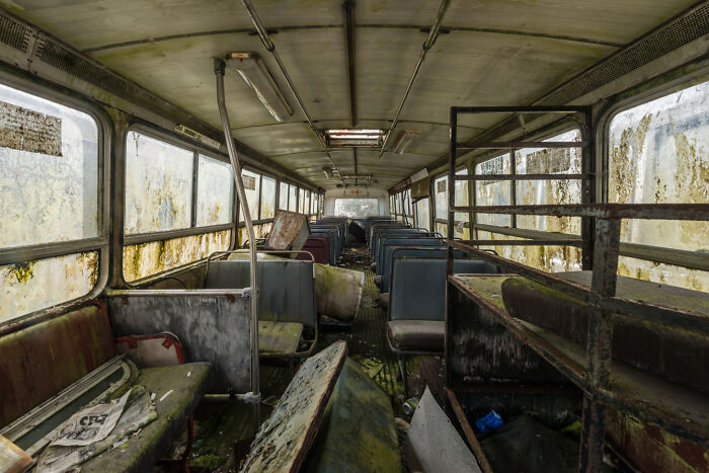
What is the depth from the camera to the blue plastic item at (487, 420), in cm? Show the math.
Edge pixels: (478, 431), (501, 415)
Actual span across the view ≈ 20.0 cm
Span in the image = √((501 - 478)² + (431 - 415)²) = 28 px
Focal length ≈ 310 px
Distance = focal length × actual span / span in the image = 310 × 20.0 / 28 = 221.4 cm
